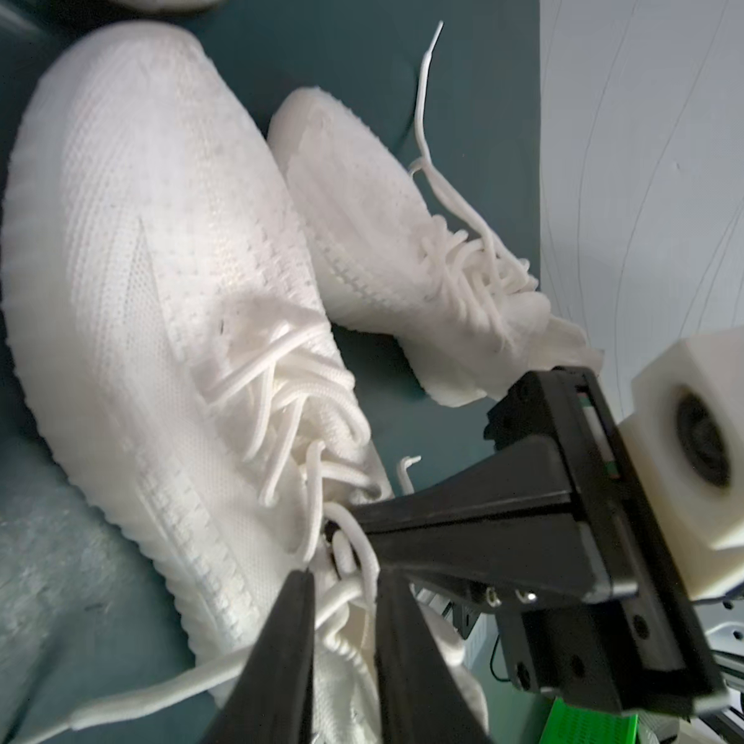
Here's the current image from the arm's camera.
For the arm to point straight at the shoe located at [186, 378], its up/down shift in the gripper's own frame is thirty-one millimetres up.
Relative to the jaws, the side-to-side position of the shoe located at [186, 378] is forty-five millimetres left.
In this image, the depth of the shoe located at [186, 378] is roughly one hundred sixteen millimetres.
